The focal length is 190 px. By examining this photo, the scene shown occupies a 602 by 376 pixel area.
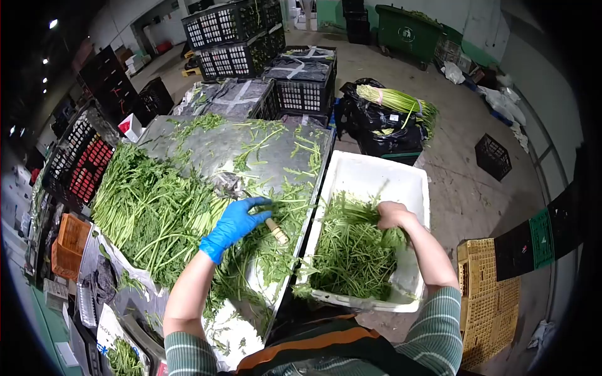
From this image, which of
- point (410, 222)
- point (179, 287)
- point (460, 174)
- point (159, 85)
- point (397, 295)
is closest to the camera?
point (179, 287)

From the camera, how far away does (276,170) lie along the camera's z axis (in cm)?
65.7

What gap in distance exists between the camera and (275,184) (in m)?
0.634

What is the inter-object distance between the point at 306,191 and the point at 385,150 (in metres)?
0.851

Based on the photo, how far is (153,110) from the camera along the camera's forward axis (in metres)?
2.108

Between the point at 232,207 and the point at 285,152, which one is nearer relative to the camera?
the point at 232,207

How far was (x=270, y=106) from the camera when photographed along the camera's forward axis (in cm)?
115.8

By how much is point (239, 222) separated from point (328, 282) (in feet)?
1.960

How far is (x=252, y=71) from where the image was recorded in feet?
3.745

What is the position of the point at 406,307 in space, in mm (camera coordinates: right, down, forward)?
(369, 384, 471)

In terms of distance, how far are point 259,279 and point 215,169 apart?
43.4 centimetres

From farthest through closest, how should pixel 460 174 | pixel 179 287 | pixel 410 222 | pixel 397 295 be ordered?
pixel 460 174 > pixel 397 295 > pixel 410 222 > pixel 179 287

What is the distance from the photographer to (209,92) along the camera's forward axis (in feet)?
3.641

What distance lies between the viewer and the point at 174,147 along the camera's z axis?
777 mm

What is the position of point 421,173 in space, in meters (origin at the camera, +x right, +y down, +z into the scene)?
(0.554, -0.078, 0.713)

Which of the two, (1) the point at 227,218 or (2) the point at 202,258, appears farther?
(1) the point at 227,218

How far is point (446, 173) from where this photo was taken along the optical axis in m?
1.479

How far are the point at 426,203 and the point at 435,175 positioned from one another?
1205mm

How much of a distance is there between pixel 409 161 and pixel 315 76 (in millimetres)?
932

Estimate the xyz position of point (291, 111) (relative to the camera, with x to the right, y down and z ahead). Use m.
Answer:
(-0.026, -0.585, 1.315)

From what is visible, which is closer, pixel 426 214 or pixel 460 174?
pixel 426 214

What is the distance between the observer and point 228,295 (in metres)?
0.465

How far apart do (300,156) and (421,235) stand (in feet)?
1.565
